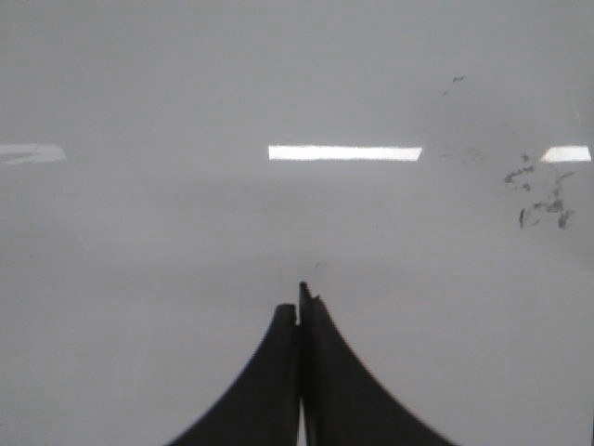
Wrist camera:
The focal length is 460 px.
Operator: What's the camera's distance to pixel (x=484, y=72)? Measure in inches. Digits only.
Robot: 13.4
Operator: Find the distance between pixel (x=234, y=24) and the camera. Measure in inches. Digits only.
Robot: 13.5
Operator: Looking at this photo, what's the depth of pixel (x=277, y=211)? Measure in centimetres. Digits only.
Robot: 35.8
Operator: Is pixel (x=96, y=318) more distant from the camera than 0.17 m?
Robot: yes
